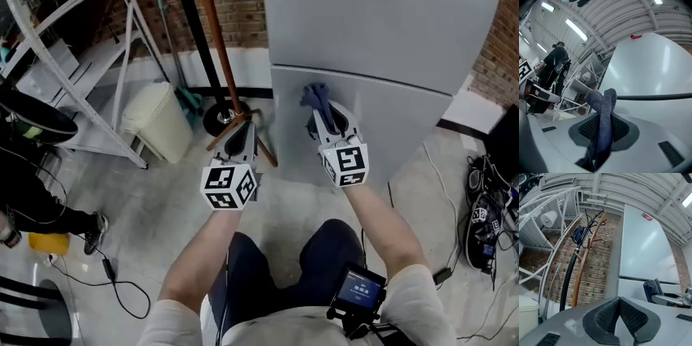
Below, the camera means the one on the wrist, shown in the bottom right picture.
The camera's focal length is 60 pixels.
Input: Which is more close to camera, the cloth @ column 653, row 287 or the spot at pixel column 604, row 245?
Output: cloth @ column 653, row 287
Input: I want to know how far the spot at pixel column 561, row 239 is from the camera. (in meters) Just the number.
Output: 0.913
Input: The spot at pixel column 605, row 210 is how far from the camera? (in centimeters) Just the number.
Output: 160.6
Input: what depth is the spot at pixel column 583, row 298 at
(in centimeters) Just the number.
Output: 68.8
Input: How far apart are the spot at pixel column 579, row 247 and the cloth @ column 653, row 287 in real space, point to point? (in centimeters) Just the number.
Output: 72.6
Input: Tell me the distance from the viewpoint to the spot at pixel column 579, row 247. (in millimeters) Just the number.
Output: 694
